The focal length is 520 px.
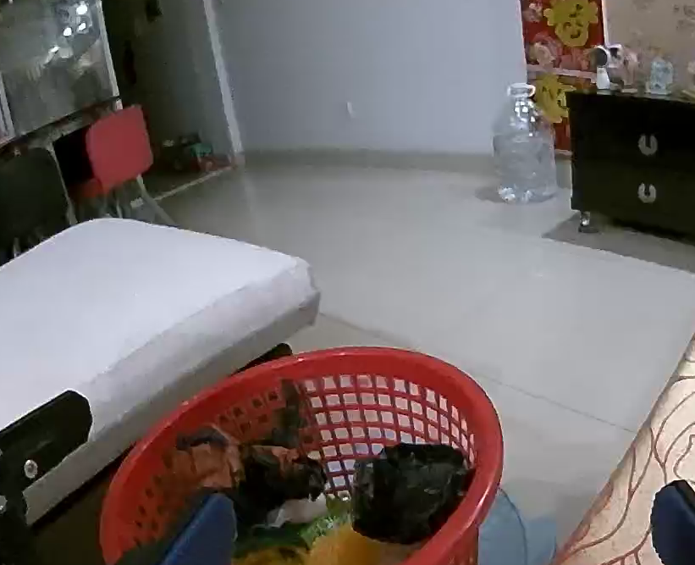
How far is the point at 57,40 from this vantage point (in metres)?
2.800

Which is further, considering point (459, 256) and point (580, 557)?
point (459, 256)

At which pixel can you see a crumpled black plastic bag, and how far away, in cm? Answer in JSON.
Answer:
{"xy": [410, 490], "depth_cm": 21.2}

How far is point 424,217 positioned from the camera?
6.159ft

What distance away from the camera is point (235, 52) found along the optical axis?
3.351 m

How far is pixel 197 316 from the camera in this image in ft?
1.734

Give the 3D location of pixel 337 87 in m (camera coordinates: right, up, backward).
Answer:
(-0.086, 1.069, -2.745)

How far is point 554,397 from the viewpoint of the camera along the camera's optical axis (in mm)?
894

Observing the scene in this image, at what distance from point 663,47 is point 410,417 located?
1.725 m

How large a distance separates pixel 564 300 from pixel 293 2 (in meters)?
2.424

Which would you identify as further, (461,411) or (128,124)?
(128,124)

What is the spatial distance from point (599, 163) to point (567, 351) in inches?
25.42

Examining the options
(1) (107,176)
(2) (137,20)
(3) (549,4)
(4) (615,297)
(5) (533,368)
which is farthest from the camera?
(2) (137,20)

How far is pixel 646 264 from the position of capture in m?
1.240

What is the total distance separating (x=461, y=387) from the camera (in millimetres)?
265

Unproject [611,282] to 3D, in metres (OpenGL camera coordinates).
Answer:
(0.661, 0.012, -1.202)

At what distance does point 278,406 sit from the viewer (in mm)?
341

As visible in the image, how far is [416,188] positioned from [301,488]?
202.1cm
